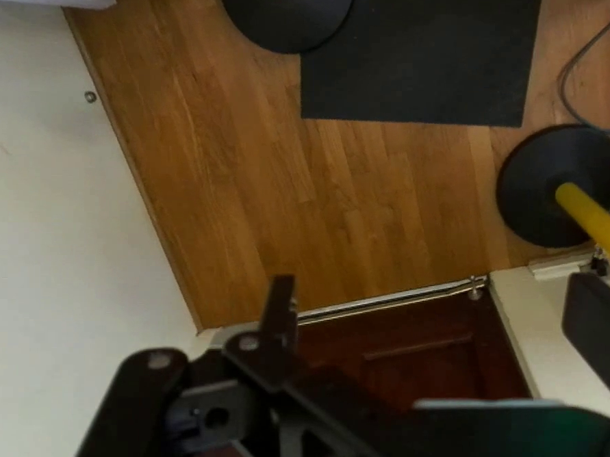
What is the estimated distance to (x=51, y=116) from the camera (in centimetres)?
127.3

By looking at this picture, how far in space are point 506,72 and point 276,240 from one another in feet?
2.686

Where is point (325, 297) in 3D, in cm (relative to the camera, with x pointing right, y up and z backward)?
(6.8, -22.4, -163.0)

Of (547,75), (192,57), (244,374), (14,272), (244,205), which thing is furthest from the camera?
(244,205)

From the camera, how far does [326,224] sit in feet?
5.027

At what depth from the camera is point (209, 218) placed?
1.578 meters

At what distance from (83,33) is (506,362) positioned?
1412 mm

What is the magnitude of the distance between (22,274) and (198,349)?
0.685m

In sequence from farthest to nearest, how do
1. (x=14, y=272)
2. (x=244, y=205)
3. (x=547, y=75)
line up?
(x=244, y=205), (x=547, y=75), (x=14, y=272)

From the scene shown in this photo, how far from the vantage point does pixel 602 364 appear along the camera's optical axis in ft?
0.436

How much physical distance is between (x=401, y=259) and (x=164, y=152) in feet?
2.574

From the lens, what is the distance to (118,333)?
1.325 m

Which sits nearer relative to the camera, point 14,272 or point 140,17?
point 14,272

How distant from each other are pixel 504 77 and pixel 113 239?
1137 mm

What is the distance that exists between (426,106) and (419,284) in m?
0.557

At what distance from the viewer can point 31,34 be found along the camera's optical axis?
128.0cm

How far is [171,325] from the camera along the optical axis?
61.74 inches

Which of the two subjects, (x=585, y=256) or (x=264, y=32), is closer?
(x=264, y=32)

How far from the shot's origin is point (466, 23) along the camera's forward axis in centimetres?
128.0

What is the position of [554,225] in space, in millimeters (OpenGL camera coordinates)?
(730, 9, -1417)

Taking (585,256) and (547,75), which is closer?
(547,75)

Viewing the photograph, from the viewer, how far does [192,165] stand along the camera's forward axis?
1.521 m

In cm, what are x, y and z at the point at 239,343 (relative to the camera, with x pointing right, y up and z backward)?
(-1.5, -2.6, -11.5)
